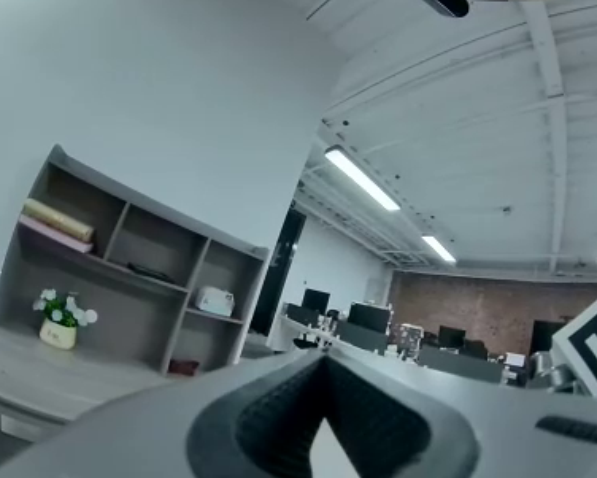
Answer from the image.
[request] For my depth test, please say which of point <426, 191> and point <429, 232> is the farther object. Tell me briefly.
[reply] Between point <429, 232> and point <426, 191>, the one that lies farther from the camera is point <429, 232>.
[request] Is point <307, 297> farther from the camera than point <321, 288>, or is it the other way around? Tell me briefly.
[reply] Seen from the camera, of point <307, 297> and point <321, 288> the further one is point <321, 288>.
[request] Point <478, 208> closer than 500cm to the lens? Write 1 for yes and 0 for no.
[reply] 1
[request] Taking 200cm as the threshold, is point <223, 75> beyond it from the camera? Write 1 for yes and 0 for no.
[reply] 0
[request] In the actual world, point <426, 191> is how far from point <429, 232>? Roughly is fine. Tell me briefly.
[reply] In the real scene, point <426, 191> and point <429, 232> are separated by 85cm, point to point.
